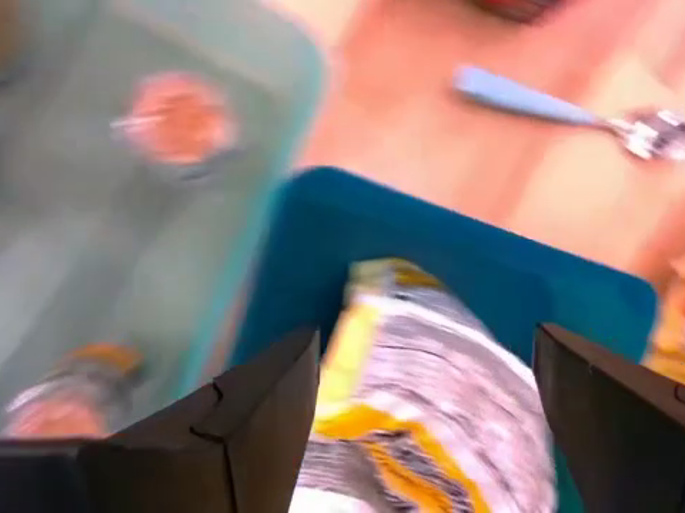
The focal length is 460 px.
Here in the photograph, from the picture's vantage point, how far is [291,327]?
0.786ft

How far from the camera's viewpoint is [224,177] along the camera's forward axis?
0.225 meters

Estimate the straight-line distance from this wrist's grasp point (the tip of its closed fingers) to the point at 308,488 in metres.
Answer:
0.106

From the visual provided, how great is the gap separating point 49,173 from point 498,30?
22.9cm

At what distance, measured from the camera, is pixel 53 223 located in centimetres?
21.4

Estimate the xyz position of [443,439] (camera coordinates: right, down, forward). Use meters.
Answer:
(0.034, 0.062, 0.153)

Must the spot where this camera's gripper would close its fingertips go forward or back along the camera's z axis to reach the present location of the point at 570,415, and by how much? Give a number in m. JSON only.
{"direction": "back", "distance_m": 0.024}

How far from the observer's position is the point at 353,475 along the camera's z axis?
182 millimetres

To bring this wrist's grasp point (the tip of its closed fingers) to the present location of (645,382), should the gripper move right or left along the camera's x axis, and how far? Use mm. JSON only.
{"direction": "right", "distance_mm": 28}

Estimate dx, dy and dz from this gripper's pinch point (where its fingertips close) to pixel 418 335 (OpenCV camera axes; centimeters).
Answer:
(0.9, 1.1, 7.0)

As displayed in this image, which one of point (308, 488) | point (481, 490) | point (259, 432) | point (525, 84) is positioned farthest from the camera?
point (525, 84)

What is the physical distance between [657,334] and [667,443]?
245mm

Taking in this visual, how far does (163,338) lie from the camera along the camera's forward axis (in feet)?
0.749

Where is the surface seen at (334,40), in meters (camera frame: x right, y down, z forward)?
(-0.003, -0.105, 0.227)

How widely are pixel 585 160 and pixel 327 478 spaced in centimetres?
22.2

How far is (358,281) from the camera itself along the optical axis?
0.716 ft

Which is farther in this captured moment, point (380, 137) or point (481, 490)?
point (380, 137)

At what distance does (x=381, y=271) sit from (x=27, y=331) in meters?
0.160

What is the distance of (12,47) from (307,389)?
0.658ft

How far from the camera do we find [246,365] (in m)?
0.082

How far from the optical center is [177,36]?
0.704 ft

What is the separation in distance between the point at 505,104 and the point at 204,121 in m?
0.155

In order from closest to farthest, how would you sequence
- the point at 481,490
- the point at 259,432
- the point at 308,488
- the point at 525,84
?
1. the point at 259,432
2. the point at 481,490
3. the point at 308,488
4. the point at 525,84

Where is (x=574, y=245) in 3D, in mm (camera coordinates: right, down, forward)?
(140, -7, 266)

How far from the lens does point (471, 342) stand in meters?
0.184

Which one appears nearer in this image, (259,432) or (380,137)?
(259,432)

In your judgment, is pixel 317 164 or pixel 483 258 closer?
pixel 317 164
